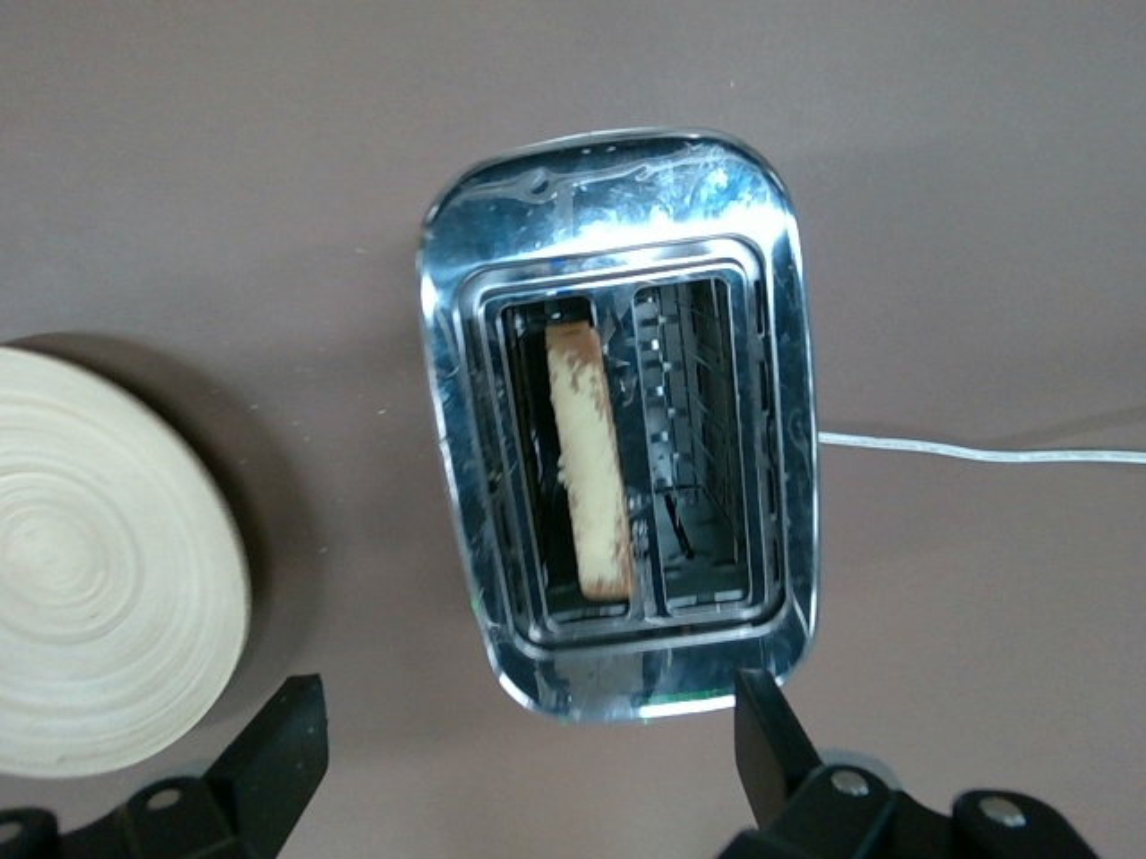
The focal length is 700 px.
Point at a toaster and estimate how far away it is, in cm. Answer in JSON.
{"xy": [618, 178], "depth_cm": 25.5}
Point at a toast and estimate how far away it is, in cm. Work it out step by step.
Location: (590, 464)
Edge pixels: (565, 322), (609, 599)
Size in the image = sqrt((609 - 565)^2 + (599 - 322)^2) = 280 px
Actual size: about 10.7 cm
Depth = focal length * actual size / size in the image = 700 * 10.7 / 280 = 26.7 cm
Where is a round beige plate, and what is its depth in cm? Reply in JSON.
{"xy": [90, 575], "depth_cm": 47.3}
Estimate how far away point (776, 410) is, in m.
0.281
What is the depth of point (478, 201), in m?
0.258
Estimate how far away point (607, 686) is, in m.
0.307
